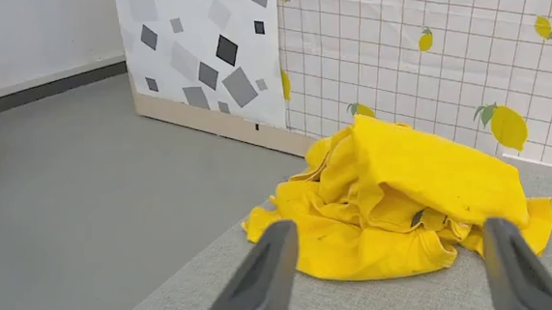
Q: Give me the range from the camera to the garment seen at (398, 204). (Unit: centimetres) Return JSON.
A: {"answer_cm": 33.7}
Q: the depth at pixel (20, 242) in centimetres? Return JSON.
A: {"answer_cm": 106.8}
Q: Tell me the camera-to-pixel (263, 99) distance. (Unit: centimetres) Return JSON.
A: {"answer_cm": 129.3}
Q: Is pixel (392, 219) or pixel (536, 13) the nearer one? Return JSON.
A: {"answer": "pixel (392, 219)"}
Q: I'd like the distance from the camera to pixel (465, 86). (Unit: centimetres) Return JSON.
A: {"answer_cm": 97.2}
